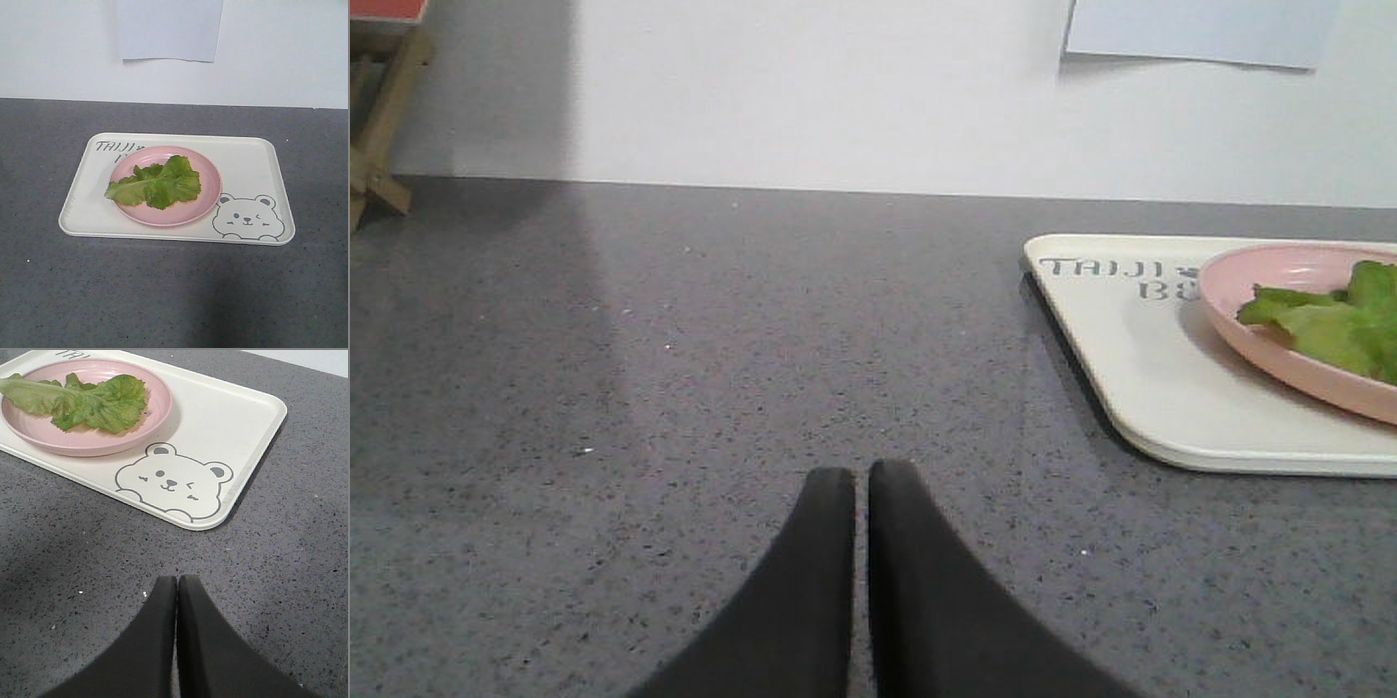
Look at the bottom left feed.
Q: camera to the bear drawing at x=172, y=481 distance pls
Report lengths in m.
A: 0.381 metres
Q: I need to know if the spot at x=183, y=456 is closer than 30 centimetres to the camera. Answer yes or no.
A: No
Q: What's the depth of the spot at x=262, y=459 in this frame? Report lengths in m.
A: 0.416 metres
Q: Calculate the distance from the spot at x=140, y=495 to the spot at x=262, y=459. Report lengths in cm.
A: 15.4 centimetres
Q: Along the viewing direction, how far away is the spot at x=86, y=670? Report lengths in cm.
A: 6.8 centimetres
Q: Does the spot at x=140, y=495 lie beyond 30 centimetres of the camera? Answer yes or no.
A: Yes
